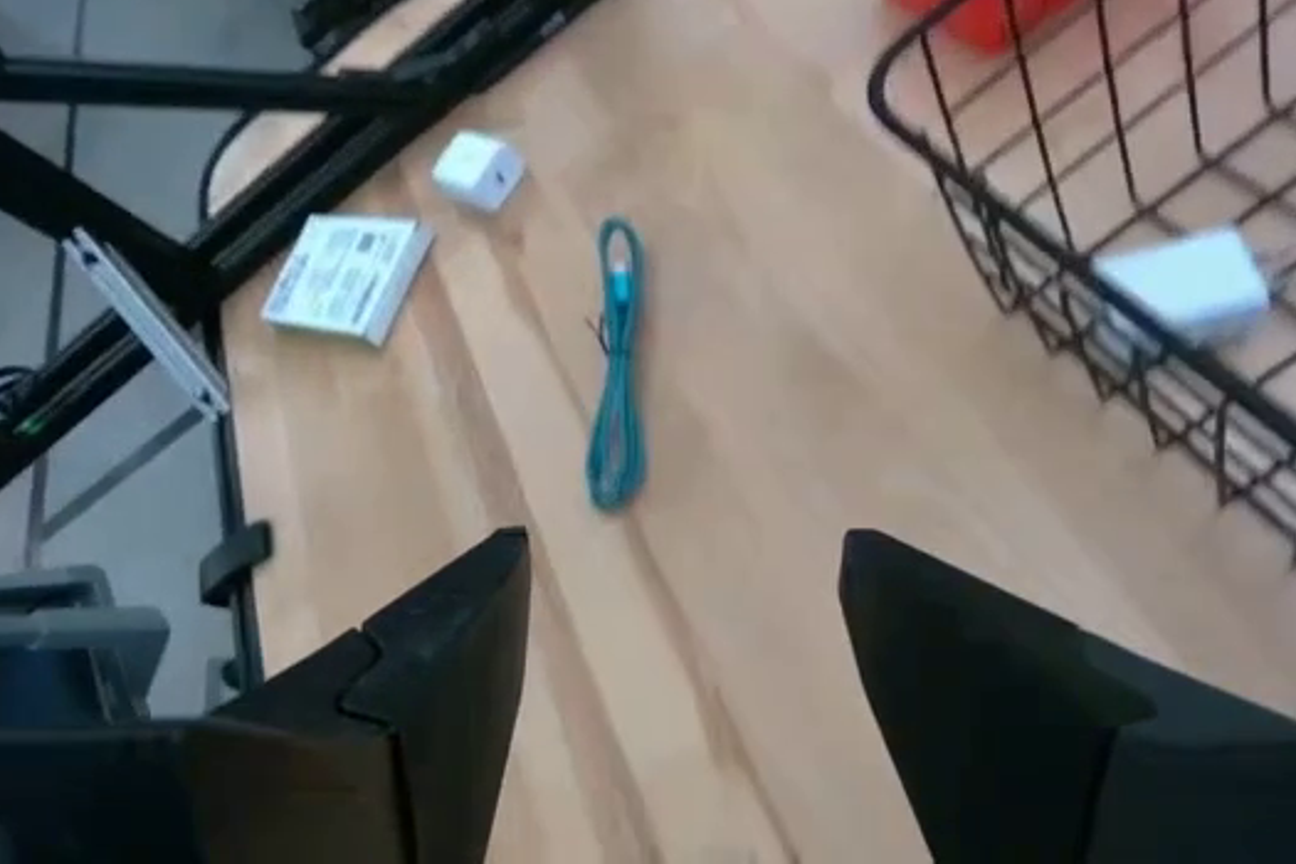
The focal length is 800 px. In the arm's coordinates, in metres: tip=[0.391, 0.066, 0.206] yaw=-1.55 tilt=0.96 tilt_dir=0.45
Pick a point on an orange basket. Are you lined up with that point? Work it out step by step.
Orange basket: at (976, 20)
Spot straight below the gripper: (957, 729)
Offset right in the picture ≈ 0.068 m
Offset up in the picture ≈ 0.294 m
Picture right, in the arm's axes = (cos(yaw), sin(yaw)) = (cos(-1.55), sin(-1.55)) = (0.021, -1.000)
Picture up, in the arm's axes = (-sin(yaw), cos(yaw)) = (1.000, 0.021)
Move = offset right × picture right + offset up × picture up = 0.068 × (0.021, -1.000) + 0.294 × (1.000, 0.021) = (0.295, -0.062) m
New position = tip + move = (0.391, 0.066) + (0.295, -0.062) = (0.686, 0.004) m
Length of the move = √(0.295² + (-0.062)²) = 0.301 m
Lined up (within 0.02 m)? 0.301 ≥ 0.02, so no
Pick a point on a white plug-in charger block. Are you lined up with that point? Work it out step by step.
White plug-in charger block: at (475, 174)
Spot straight below the gripper: (957, 729)
Offset right in the picture ≈ -0.205 m
Offset up in the picture ≈ 0.322 m
Picture right, in the arm's axes = (cos(yaw), sin(yaw)) = (cos(-1.55), sin(-1.55)) = (0.021, -1.000)
Picture up, in the arm's axes = (-sin(yaw), cos(yaw)) = (1.000, 0.021)
Move = offset right × picture right + offset up × picture up = -0.205 × (0.021, -1.000) + 0.322 × (1.000, 0.021) = (0.318, 0.212) m
New position = tip + move = (0.391, 0.066) + (0.318, 0.212) = (0.709, 0.278) m
Length of the move = √(0.318² + 0.212²) = 0.382 m
Lined up (within 0.02 m)? 0.382 ≥ 0.02, so no
